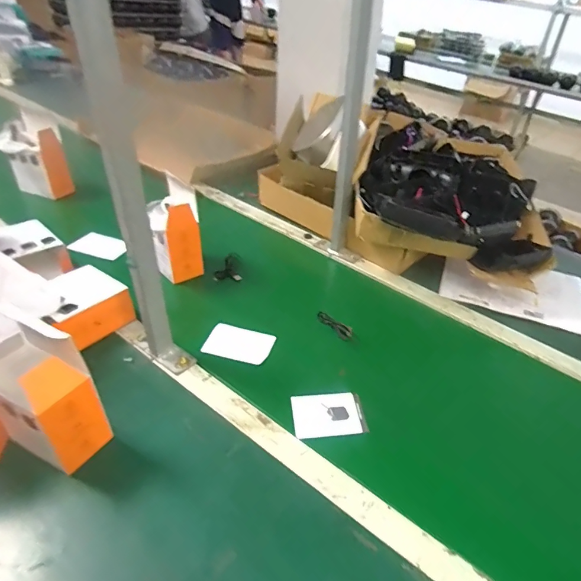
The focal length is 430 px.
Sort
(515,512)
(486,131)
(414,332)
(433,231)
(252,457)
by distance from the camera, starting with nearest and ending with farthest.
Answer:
(252,457)
(515,512)
(433,231)
(414,332)
(486,131)

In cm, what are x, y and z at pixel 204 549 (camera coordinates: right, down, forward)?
(-8.8, 26.8, 43.1)

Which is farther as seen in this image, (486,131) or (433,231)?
(486,131)

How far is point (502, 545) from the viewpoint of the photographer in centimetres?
58.8

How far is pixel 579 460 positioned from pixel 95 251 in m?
0.935

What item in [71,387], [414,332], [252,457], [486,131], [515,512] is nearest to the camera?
[71,387]

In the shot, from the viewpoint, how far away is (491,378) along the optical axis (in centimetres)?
72.6

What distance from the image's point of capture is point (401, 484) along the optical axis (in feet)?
2.367

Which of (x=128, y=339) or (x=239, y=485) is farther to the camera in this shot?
(x=128, y=339)

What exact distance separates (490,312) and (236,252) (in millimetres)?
501

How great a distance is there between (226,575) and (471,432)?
0.487m

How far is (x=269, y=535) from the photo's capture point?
0.438 metres

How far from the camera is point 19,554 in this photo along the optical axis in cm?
42.1

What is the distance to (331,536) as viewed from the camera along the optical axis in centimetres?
43.5

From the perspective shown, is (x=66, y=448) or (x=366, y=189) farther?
(x=366, y=189)

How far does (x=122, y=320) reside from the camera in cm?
68.2

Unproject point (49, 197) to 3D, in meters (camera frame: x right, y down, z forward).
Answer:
(-0.532, -0.202, 1.039)

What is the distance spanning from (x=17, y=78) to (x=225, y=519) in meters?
1.884

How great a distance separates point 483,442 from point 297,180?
643 mm

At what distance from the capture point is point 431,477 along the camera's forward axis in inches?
27.79

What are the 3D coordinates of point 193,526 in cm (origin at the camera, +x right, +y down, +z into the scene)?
(-10.3, 25.3, 44.9)

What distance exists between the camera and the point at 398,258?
85.2 cm

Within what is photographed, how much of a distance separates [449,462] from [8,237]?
0.845 m
